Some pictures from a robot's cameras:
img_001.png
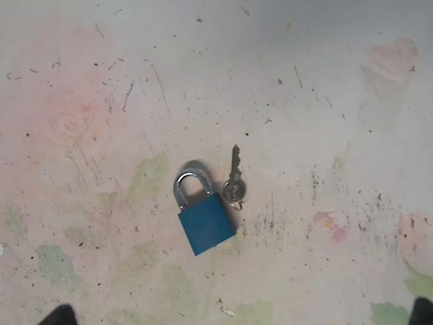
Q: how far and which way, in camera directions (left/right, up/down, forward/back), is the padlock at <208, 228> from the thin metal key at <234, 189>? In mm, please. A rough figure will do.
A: 21 millimetres left, then 27 millimetres down, then 11 millimetres back
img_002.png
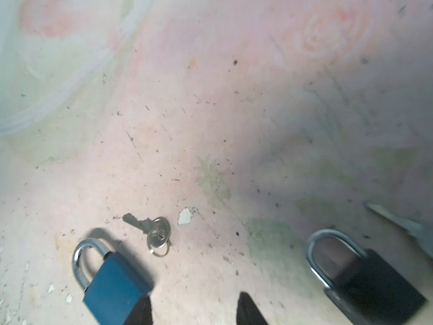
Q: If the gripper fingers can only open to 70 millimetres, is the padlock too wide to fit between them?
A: No
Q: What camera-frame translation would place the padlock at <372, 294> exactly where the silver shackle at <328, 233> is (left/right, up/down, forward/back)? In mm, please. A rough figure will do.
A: 10 millimetres left, then 23 millimetres up, then 20 millimetres forward
